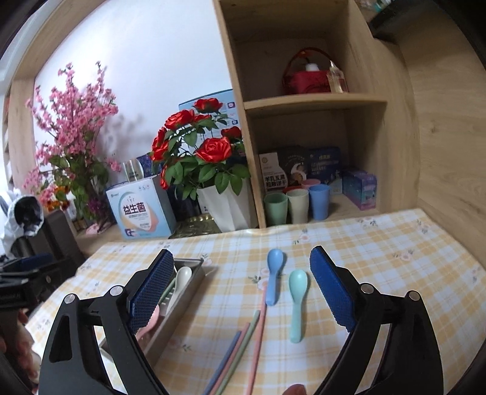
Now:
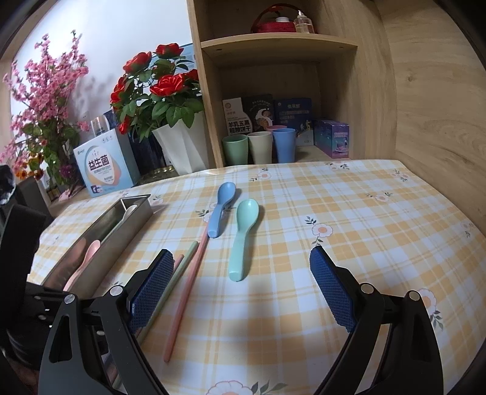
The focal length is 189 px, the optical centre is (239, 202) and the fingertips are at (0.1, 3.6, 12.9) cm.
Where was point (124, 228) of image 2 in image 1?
[185, 295]
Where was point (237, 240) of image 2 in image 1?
[294, 311]
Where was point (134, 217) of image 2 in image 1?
[191, 283]
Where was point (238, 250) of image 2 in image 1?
[296, 319]
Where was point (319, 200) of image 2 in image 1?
[355, 265]
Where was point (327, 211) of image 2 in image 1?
[362, 277]
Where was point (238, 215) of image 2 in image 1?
[291, 286]
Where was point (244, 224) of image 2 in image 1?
[298, 296]
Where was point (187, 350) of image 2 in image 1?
out of view
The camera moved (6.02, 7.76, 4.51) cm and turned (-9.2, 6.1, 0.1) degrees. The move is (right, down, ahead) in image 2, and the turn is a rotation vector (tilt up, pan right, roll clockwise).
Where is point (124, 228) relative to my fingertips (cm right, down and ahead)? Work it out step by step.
Match in image 1: (185, 295)
Lens distortion: too large to triangulate
Estimated depth ~ 27.0 cm
Right of the camera ~ -19.3 cm
Down from the camera ~ 4.4 cm
Offset = (right, down, depth) - fingertips = (-19.3, 4.4, 27.0) - (0.1, 3.6, 12.9) = (-19.4, 0.8, 14.1) cm
If I closed now, would that point be between the fingertips? no
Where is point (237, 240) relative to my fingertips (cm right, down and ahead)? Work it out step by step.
Match in image 1: (294, 311)
Lens distortion: too large to triangulate
Estimated depth ~ 23.0 cm
Right of the camera = (x - centre x) * depth / focal length = (237 - 239) * 23.0 / 189 = -0.2 cm
Down from the camera = (y - centre y) * depth / focal length = (240 - 202) * 23.0 / 189 = 4.6 cm
Offset = (right, down, depth) - fingertips = (-0.2, 4.6, 23.0) - (0.1, 3.6, 12.9) = (-0.3, 1.0, 10.1) cm
If I closed now, would that point be between the fingertips? no
